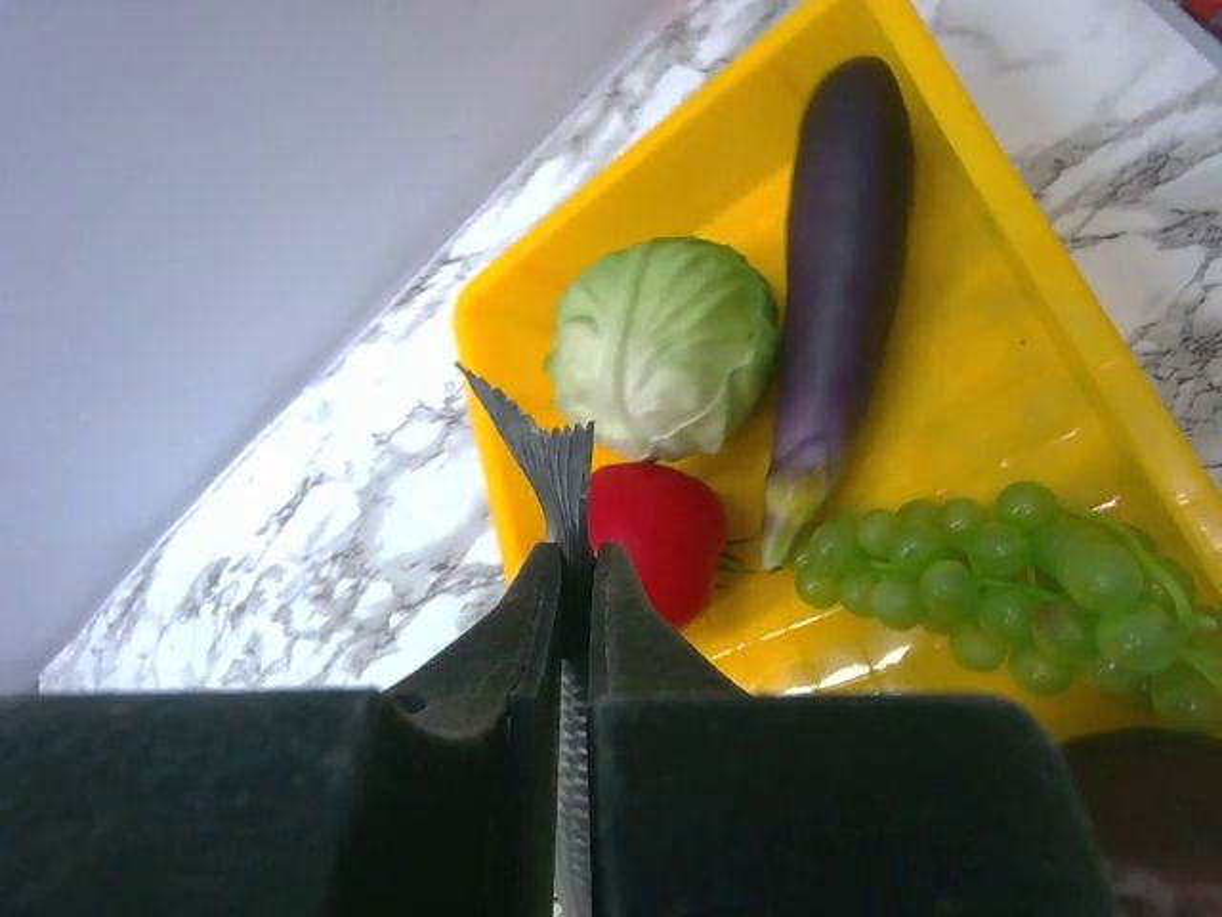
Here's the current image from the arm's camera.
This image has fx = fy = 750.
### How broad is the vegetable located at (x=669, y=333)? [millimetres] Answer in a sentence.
The vegetable located at (x=669, y=333) is roughly 89mm across.

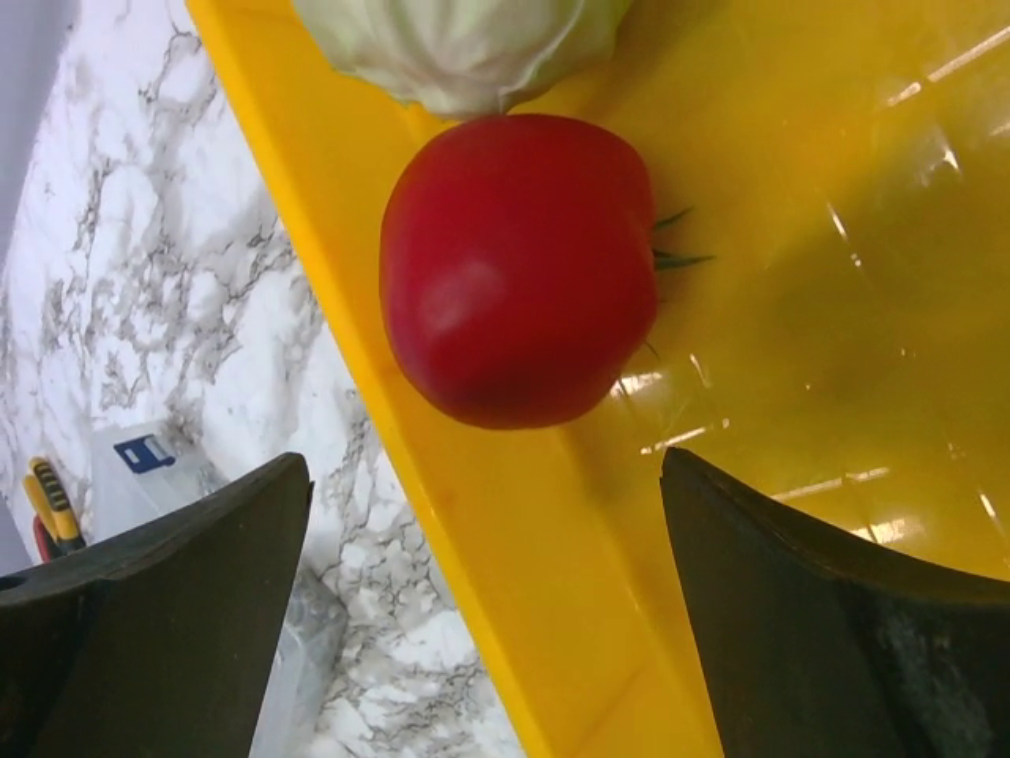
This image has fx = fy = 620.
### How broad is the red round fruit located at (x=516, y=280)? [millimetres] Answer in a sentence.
The red round fruit located at (x=516, y=280) is roughly 64mm across.

